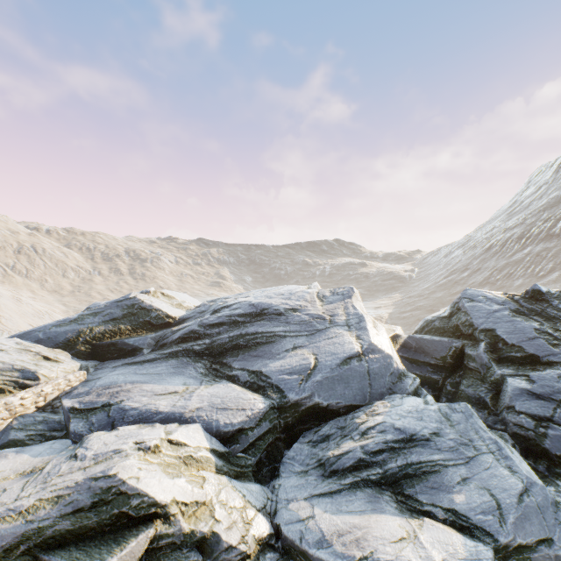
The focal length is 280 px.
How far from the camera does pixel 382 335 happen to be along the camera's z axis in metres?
13.3

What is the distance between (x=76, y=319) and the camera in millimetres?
16766

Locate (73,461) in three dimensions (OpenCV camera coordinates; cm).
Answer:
(-501, 438, 678)

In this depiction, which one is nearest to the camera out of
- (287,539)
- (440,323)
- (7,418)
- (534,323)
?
(287,539)

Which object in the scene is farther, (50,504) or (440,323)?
(440,323)

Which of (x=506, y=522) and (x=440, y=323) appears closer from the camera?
(x=506, y=522)

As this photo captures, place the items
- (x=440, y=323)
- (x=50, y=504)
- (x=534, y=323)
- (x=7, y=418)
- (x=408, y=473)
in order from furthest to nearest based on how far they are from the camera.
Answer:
(x=440, y=323)
(x=534, y=323)
(x=7, y=418)
(x=408, y=473)
(x=50, y=504)

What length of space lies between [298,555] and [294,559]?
0.23 metres

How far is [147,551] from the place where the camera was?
18.5 feet

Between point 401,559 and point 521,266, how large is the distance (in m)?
82.6

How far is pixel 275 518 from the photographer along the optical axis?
23.5 feet

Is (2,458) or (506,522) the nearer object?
(506,522)

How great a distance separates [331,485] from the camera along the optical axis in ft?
25.2

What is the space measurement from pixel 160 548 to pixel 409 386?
9.57m

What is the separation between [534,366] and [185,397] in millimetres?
12896

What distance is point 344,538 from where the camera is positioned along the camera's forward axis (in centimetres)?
600

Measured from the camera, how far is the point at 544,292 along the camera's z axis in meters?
12.8

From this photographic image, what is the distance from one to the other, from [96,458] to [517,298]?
1748 centimetres

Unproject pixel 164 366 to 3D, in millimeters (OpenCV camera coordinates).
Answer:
(-5700, 4237, 13766)

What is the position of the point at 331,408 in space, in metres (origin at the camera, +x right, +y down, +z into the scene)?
(1.87, 4.69, 10.25)

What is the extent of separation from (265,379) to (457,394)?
912cm

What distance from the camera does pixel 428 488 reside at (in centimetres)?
697

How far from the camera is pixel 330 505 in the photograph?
7.09 meters
